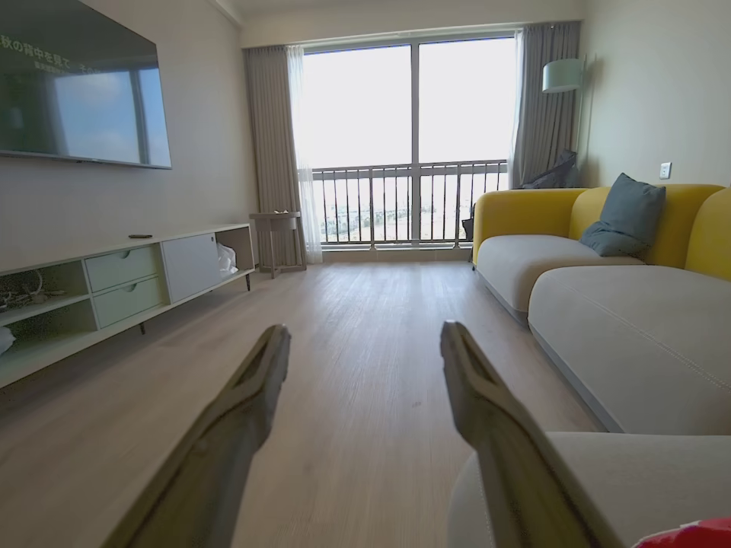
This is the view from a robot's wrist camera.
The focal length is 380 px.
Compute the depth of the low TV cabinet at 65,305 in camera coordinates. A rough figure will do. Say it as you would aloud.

One hundred forty-nine centimetres.

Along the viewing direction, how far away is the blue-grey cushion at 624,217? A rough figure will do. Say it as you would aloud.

One hundred seventy-five centimetres.

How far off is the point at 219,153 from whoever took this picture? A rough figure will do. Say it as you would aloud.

Three hundred twenty-eight centimetres.

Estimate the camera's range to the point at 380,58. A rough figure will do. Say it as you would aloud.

Three hundred ninety-six centimetres.

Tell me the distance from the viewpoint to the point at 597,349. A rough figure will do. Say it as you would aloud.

One hundred four centimetres.

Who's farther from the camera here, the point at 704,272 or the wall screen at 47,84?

The wall screen at 47,84.

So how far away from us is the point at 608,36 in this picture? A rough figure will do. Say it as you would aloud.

Two hundred ninety-six centimetres.

